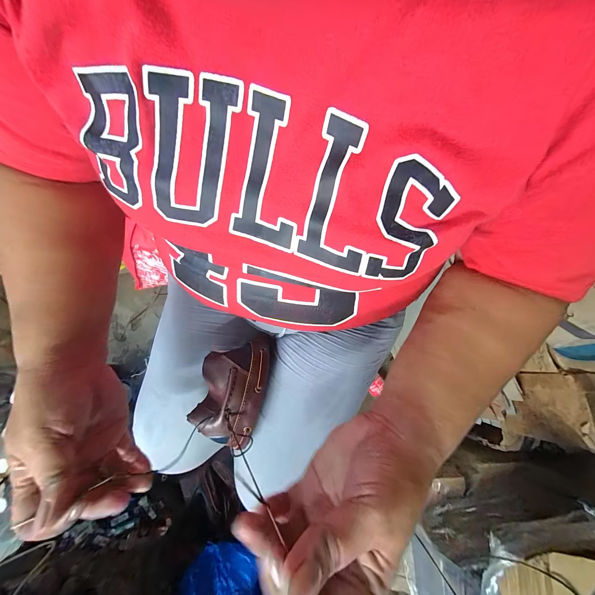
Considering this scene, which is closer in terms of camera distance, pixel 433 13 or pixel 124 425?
pixel 433 13

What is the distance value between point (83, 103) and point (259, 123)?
0.104 metres

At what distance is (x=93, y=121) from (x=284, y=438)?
1.050 feet

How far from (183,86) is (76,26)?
48 millimetres

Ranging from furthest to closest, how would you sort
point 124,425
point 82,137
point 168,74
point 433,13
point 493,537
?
point 493,537 → point 124,425 → point 82,137 → point 168,74 → point 433,13

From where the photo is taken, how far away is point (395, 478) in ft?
0.477

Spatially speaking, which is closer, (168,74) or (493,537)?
(168,74)

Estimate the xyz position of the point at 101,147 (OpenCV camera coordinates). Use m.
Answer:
(-0.118, -0.090, 0.151)

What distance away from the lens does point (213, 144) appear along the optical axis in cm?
14.7

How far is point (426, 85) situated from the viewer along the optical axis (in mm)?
113

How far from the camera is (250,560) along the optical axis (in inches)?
21.96

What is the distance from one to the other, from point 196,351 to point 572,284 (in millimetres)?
377

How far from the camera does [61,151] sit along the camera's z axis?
0.196m

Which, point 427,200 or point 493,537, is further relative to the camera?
point 493,537

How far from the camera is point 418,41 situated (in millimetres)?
106

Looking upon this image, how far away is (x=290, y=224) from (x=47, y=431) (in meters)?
0.225

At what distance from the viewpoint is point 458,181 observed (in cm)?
12.7

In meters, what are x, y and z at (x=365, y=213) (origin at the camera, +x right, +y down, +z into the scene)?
(0.040, -0.049, 0.146)

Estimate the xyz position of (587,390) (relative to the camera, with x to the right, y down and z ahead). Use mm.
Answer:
(427, 137, 368)

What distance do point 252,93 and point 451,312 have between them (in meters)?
0.210

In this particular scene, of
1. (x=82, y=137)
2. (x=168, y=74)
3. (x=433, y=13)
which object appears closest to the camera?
(x=433, y=13)

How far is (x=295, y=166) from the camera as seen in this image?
14.9 cm

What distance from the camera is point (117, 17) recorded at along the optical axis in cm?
11.2
